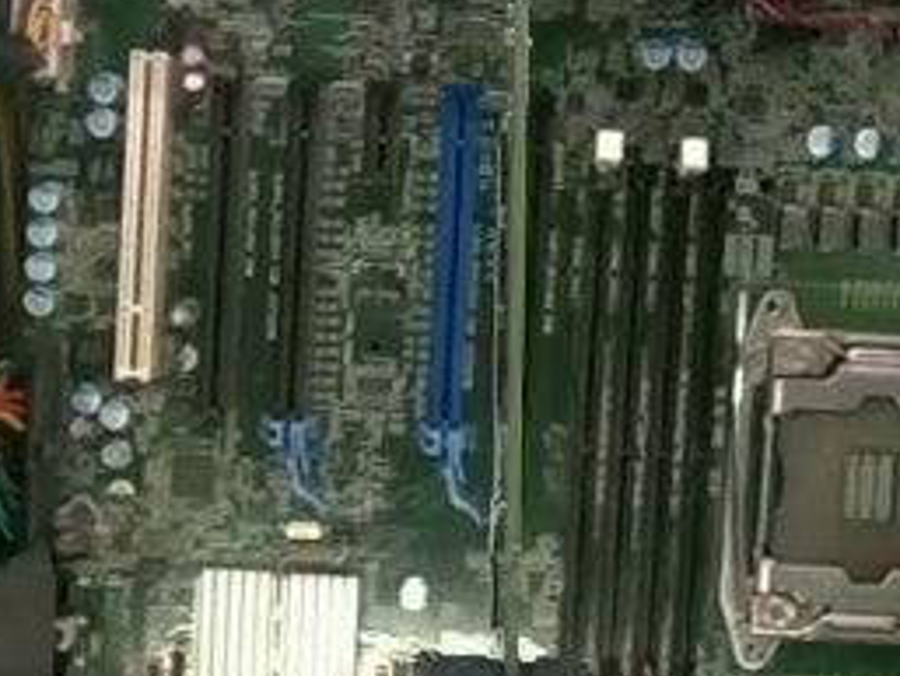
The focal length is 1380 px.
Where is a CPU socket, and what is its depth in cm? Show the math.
Position in the image: (866, 481)
Edges: (870, 338), (870, 642)
Span in pixels = 642 - 338 = 304 px
Physical span ≈ 8.2 cm
Depth = focal length * physical span / span in pixels = 1380 * 8.2 / 304 = 37.2 cm
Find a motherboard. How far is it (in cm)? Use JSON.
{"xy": [688, 306], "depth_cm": 37.1}
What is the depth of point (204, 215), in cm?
37.0
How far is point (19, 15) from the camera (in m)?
0.345
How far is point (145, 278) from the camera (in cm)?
35.6
